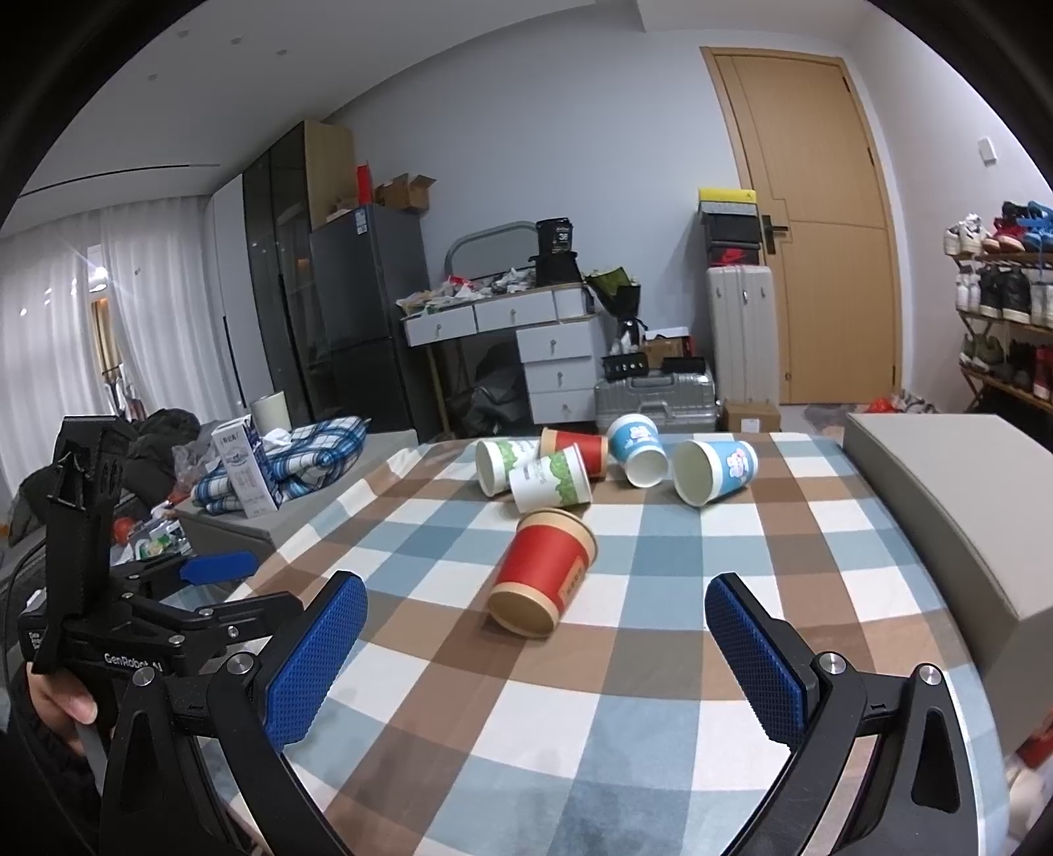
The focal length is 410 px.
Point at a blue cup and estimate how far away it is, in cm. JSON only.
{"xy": [707, 471], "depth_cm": 38.9}
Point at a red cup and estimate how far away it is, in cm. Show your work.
Pixel: (553, 548)
Edge pixels: (512, 630), (570, 513)
Size in the image = √((570 - 512)² + (630 - 513)²) = 131 px
True size ≈ 10.1 cm
Distance from the camera = focal length · true size / size in the image = 410 · 10.1 / 131 = 31.6 cm
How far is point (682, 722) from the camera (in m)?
0.191
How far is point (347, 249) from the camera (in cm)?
184.2
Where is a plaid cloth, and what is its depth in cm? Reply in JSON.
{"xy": [323, 450], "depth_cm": 50.3}
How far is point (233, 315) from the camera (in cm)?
235.5
